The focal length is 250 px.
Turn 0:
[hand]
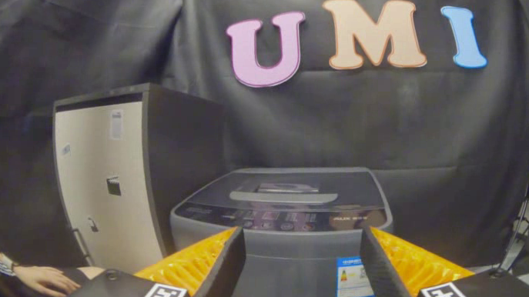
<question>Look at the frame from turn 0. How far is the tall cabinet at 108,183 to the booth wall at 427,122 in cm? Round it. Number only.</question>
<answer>87</answer>
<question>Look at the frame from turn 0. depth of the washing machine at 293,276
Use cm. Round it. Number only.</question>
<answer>34</answer>
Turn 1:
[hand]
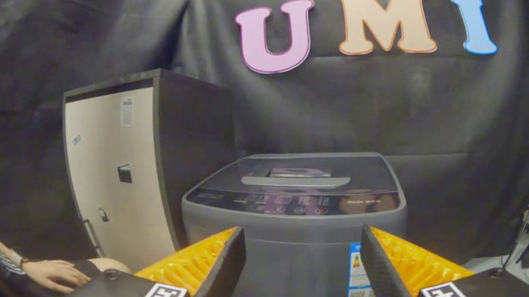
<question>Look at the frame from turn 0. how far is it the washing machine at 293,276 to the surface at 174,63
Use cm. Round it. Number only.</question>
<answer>91</answer>
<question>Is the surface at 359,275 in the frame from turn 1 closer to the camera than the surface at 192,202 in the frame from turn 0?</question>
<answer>Yes.</answer>
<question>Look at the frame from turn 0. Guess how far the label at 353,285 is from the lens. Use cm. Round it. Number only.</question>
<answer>33</answer>
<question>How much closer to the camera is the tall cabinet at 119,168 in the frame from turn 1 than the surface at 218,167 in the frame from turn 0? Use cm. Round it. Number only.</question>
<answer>22</answer>
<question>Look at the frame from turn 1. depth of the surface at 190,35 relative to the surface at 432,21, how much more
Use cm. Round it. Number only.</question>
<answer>29</answer>
